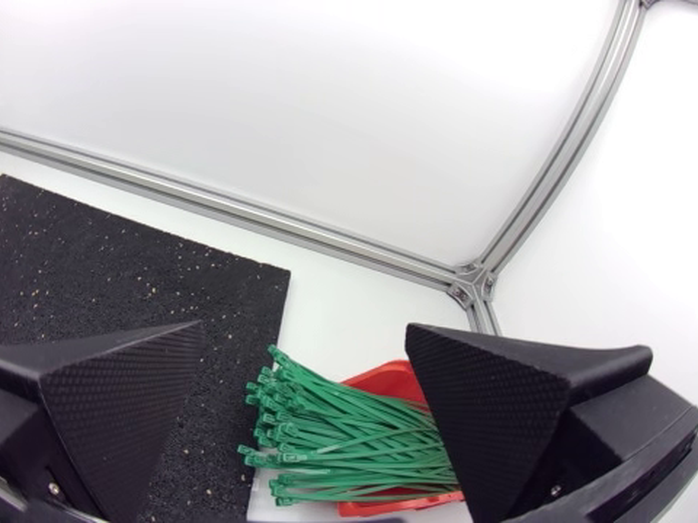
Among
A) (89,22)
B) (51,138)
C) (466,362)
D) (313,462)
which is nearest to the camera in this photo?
(466,362)

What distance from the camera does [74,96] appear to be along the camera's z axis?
39.6 cm

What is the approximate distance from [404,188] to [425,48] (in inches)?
9.27

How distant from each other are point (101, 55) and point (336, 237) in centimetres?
53.9

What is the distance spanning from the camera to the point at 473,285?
2.039ft

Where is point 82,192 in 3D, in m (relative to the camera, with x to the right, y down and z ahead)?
(-0.465, -0.118, 0.433)

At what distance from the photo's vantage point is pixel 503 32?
37.0 centimetres

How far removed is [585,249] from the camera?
417mm

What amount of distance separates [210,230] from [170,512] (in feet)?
1.382

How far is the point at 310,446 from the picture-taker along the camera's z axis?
0.825 ft

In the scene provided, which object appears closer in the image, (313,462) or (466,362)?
(466,362)

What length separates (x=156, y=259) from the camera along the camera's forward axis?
1.317 feet

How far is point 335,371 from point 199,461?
0.680ft

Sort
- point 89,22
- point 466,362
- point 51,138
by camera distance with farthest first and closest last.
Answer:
point 51,138 > point 89,22 > point 466,362

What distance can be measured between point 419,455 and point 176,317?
0.322 metres

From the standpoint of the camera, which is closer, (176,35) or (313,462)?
(313,462)

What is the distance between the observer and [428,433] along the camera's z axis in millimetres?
333

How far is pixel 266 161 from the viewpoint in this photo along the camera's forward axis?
0.515m

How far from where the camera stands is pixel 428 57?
0.406 meters

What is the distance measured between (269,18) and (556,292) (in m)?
0.599

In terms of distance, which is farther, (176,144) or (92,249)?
(176,144)

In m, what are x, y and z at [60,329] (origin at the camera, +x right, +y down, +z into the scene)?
(-0.325, 0.084, 0.265)

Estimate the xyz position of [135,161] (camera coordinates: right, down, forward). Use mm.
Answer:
(-386, -181, 495)
